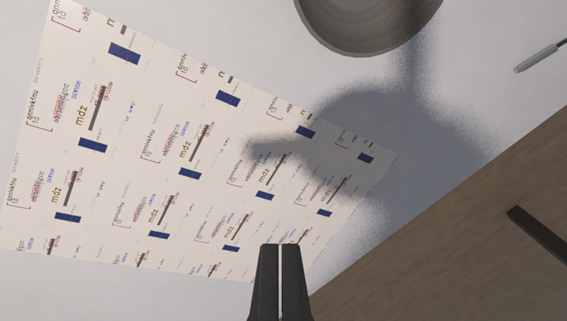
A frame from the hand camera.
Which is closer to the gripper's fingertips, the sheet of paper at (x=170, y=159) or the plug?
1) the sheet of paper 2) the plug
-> 1)
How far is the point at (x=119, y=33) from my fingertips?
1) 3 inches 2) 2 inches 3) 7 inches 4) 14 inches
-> 3)
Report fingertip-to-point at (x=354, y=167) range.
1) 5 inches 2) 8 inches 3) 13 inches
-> 2)
